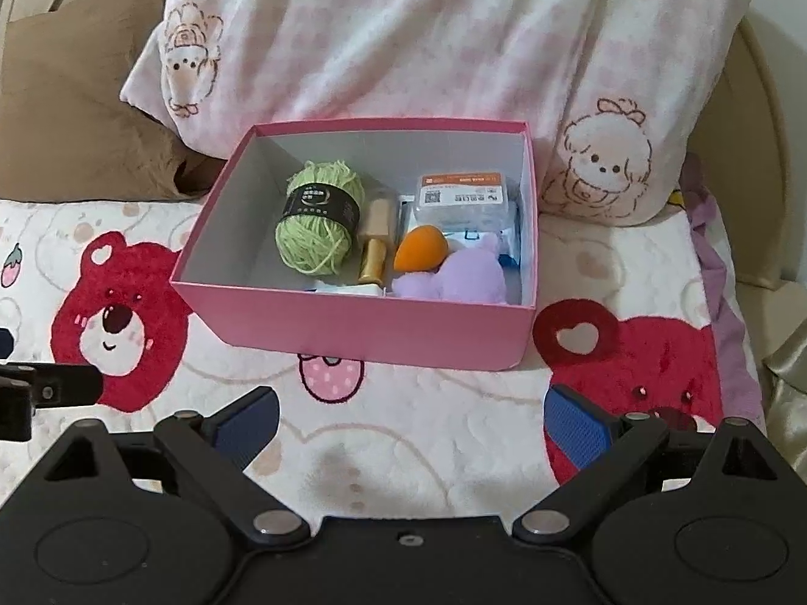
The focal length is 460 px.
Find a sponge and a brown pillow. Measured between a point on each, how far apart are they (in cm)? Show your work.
Sponge: at (422, 250), depth ≈ 40.1 cm
Brown pillow: at (67, 140), depth ≈ 51.6 cm
Gap across the image ≈ 55.9 cm
Depth gap = 51.6 − 40.1 = 11.5 cm
Straight-line distance = √(gap across the image² + depth gap²) = √(55.9² + 11.5²) = 57.1 cm
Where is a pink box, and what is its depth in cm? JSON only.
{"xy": [433, 338], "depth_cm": 33.9}
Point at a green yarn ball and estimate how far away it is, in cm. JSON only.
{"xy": [315, 244], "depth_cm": 39.2}
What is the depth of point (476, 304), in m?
0.290
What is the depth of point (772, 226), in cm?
54.4
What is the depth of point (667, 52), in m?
0.323
